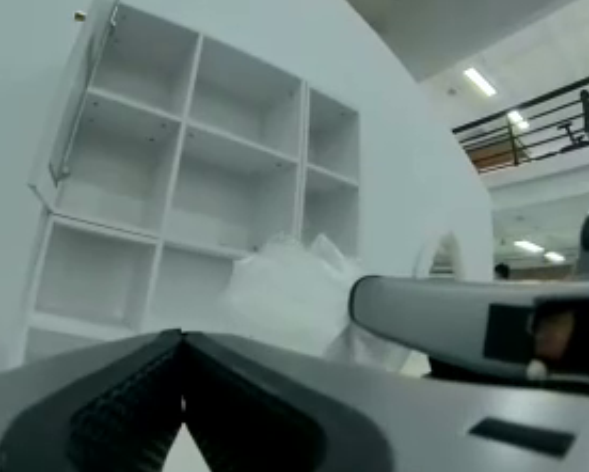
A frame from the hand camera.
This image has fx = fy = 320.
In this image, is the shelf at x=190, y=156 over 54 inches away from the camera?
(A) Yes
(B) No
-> (B) No
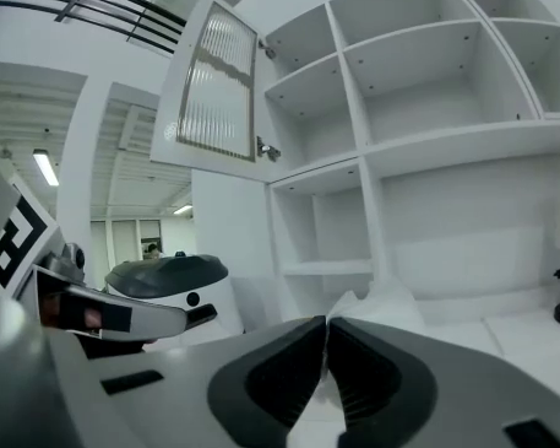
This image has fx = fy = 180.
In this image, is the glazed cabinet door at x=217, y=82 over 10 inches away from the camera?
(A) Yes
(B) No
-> (A) Yes
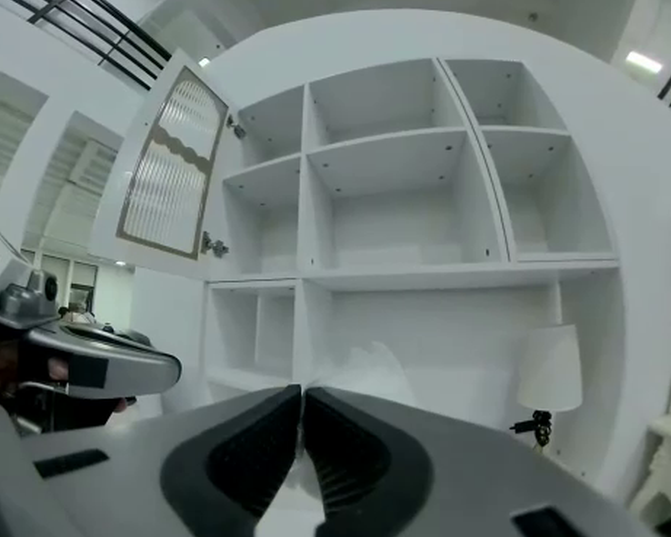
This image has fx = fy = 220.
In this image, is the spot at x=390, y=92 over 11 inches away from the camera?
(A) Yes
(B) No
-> (A) Yes
